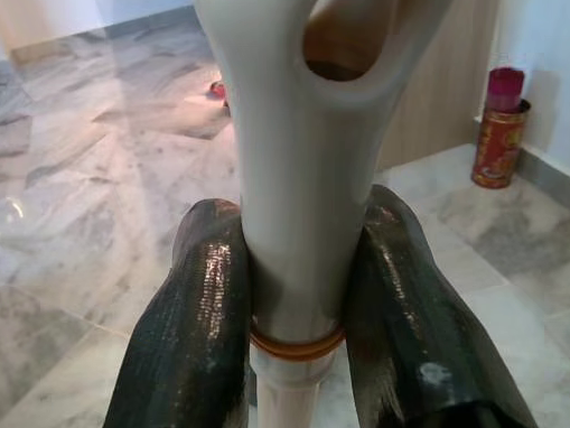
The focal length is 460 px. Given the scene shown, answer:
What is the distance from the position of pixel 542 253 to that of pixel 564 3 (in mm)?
552

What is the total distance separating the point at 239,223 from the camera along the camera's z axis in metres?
0.081

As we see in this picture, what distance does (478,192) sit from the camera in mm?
1263

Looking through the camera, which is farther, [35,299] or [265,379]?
[35,299]

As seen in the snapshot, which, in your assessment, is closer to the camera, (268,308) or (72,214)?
(268,308)

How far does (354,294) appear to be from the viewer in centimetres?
8.2

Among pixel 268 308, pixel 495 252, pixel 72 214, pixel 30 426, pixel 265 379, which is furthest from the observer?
pixel 72 214

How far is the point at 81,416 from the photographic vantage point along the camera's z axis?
89.1cm

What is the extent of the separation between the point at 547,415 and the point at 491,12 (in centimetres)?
91.7

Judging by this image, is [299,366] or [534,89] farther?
[534,89]

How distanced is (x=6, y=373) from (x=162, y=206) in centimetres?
57.8

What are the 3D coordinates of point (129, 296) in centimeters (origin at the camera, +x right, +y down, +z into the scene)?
(-37.6, 19.8, 110.0)

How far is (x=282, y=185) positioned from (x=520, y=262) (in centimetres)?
113.9

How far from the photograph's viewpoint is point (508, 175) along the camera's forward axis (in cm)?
123.1

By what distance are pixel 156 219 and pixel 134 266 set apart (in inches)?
7.13

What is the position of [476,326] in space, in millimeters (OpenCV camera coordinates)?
(29, 17, 72)

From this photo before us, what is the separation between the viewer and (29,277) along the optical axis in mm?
1184

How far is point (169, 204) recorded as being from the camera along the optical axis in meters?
1.358

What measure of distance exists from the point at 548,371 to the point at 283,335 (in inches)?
38.61

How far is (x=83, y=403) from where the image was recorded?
90.7cm

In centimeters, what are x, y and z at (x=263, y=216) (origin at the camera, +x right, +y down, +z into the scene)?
(-0.3, 0.0, 7.1)

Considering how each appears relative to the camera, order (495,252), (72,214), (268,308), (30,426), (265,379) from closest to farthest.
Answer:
(268,308), (265,379), (30,426), (495,252), (72,214)

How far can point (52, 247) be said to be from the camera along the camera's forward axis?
1264 millimetres
